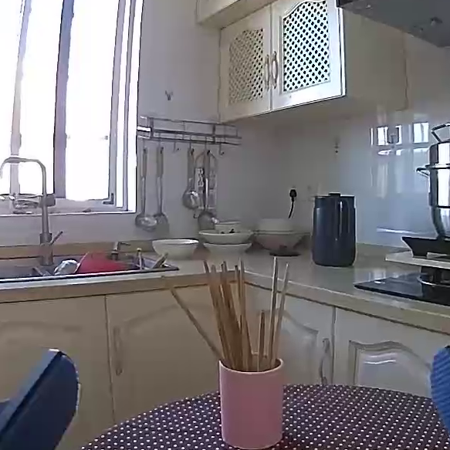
> Suppose I mirror this picture across its horizontal axis. Would the sink tap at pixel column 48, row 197 then appear on the left or right?
Left
> If the only one of the pink cup and the sink tap left unmoved is the one nearest the lens, is the sink tap left unmoved?
No
> Picture this frame reflected across its horizontal center line. On which side of the sink tap, left or right, does the pink cup land?
Right
> Sliding a ruler held flat across the picture from its top edge downward, which of the sink tap or the pink cup does the ruler reach first?
The sink tap
